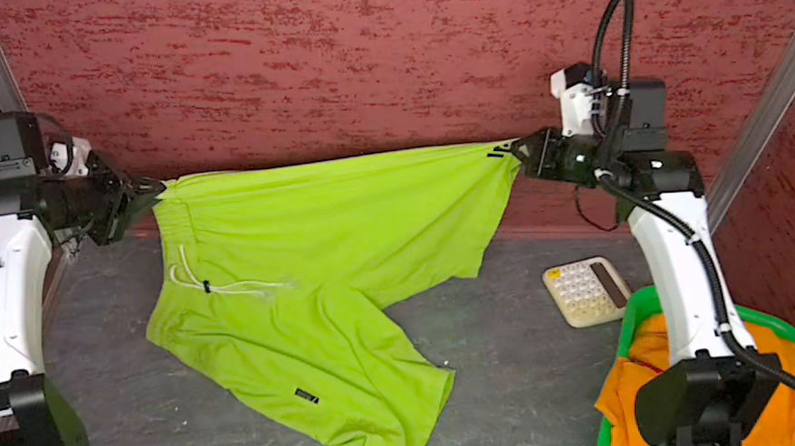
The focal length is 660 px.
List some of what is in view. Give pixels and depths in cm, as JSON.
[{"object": "cream desk calculator", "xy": [588, 292], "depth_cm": 113.9}]
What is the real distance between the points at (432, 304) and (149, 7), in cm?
63.7
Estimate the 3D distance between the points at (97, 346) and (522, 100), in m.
0.798
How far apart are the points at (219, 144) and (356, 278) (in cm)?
34.0
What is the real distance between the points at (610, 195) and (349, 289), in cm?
44.9
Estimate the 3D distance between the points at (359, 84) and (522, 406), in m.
0.565
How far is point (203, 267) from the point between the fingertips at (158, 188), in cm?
16.7
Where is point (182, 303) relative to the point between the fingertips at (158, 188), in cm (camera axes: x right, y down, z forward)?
-1.2, 15.4, 16.6
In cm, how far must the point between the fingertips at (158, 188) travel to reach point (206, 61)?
25.4
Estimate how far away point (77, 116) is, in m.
1.085
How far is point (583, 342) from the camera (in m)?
1.104
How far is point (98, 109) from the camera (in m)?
1.078
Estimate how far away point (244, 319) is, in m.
1.044
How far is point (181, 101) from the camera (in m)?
1.058
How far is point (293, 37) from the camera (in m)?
0.973
